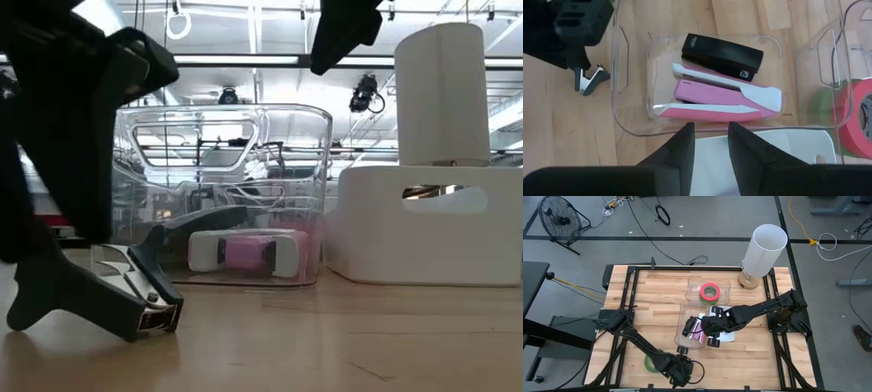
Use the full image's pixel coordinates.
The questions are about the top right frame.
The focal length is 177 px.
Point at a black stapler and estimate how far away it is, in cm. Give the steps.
Position in the image: (722, 56)
Edge pixels: (683, 45), (759, 67)
Apparent size = sqrt((759 - 683)**2 + (67 - 45)**2) = 79 px
True size ~ 11.1 cm
Distance from the camera = focal length * true size / apparent size = 177 * 11.1 / 79 = 24.9 cm
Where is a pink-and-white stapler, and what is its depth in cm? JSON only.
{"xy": [722, 101], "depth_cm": 25.5}
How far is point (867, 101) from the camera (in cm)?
28.0
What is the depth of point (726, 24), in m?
0.308
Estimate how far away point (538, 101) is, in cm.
27.4
